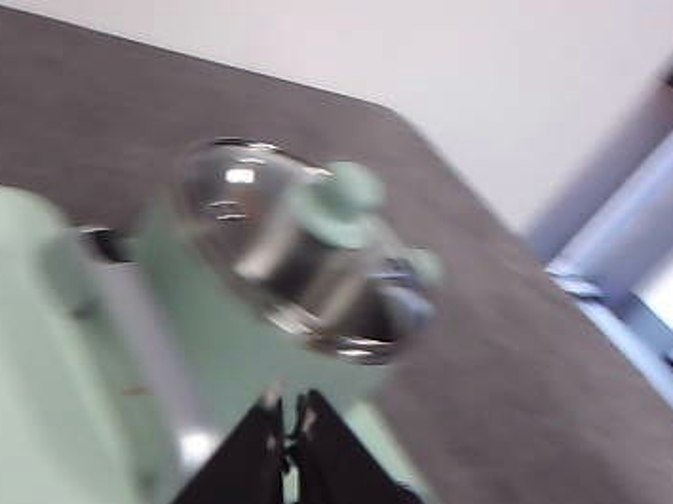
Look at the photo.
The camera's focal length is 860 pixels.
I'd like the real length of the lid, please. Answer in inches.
5.9 in.
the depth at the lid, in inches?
17.0 in.
